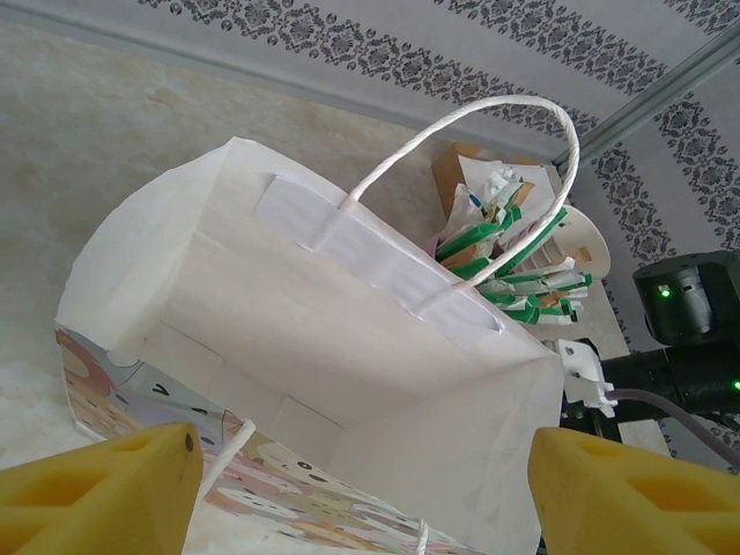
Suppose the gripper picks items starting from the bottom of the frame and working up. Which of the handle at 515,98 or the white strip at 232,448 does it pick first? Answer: The white strip
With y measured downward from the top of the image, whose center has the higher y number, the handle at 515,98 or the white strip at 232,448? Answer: The white strip
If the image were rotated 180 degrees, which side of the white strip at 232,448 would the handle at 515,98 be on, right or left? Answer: Left
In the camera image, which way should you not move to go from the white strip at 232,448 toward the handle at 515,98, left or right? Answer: Left
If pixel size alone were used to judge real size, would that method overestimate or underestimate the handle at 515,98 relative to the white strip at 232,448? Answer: Underestimate
